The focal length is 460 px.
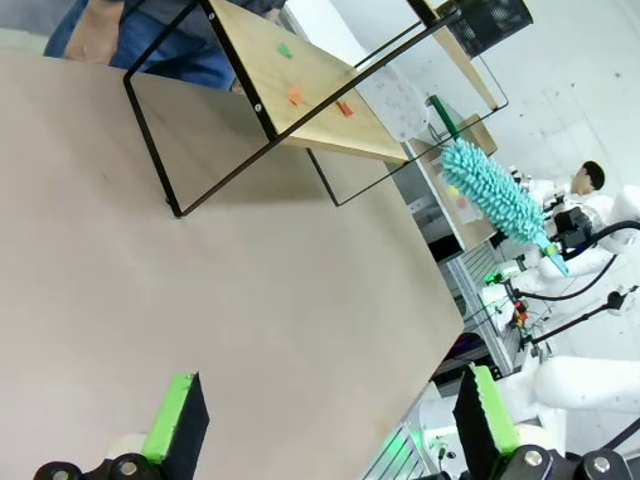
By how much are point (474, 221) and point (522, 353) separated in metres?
0.803

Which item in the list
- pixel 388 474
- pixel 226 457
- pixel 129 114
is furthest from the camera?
pixel 388 474

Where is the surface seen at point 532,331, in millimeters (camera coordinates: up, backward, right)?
(-563, -2616, 1335)

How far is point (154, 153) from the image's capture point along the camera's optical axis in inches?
19.78

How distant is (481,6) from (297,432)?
54.7 cm

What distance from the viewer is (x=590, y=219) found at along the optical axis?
979 mm

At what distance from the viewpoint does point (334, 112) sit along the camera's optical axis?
0.578 m

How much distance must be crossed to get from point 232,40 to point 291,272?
0.318m

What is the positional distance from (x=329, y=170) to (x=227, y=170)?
12.31 inches

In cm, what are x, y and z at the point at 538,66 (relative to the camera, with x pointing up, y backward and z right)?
(143.2, -330.0, 182.0)

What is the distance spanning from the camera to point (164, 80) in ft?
1.954

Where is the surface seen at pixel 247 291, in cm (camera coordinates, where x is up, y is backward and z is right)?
(-6.1, -53.3, -8.5)

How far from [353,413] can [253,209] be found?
310 mm

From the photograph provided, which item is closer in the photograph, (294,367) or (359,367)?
(294,367)

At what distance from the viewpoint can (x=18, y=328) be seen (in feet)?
0.952

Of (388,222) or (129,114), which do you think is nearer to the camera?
(129,114)

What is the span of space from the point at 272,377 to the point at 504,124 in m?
3.569

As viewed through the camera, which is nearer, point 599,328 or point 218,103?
point 218,103

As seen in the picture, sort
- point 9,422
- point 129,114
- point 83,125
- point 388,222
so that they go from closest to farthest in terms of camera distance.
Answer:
point 9,422 < point 83,125 < point 129,114 < point 388,222

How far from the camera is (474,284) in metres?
2.008

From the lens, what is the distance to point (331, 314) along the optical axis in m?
0.658

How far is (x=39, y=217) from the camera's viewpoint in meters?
0.348

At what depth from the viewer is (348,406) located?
58.3 centimetres
